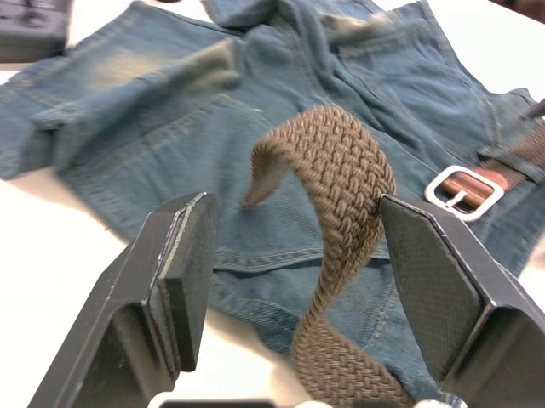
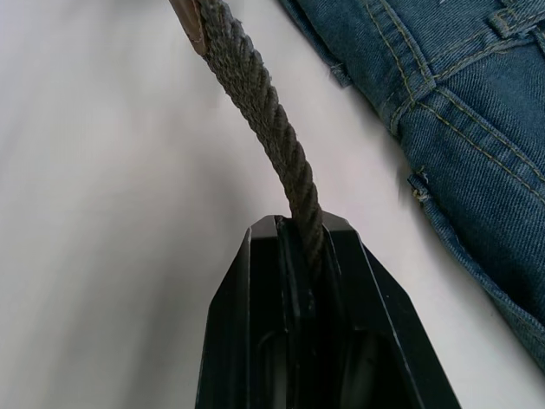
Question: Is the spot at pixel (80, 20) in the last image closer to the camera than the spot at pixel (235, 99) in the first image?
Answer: yes

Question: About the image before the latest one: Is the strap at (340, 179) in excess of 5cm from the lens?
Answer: yes

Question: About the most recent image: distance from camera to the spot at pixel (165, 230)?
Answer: about 14.7cm

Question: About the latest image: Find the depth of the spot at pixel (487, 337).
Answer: about 13.4cm

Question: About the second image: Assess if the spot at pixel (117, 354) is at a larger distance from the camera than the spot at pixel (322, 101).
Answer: no

